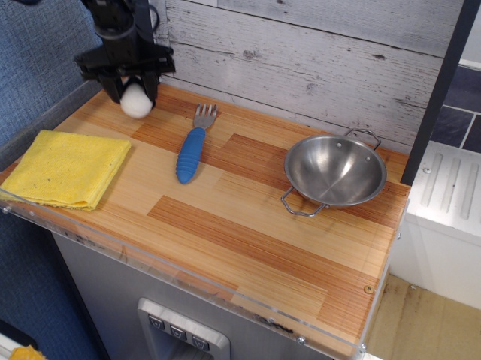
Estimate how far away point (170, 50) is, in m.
0.48
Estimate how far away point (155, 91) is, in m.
0.52
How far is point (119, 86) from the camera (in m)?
0.53
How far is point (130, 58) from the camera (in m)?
0.47
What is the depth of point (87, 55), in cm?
48.3
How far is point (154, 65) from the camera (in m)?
0.49
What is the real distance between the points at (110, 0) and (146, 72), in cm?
9.8
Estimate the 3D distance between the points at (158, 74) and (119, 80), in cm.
5.5
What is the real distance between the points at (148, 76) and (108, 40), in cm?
6.8
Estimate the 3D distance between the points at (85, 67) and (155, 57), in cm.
7.8
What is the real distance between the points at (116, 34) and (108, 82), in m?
0.07
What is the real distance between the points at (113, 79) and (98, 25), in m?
0.07
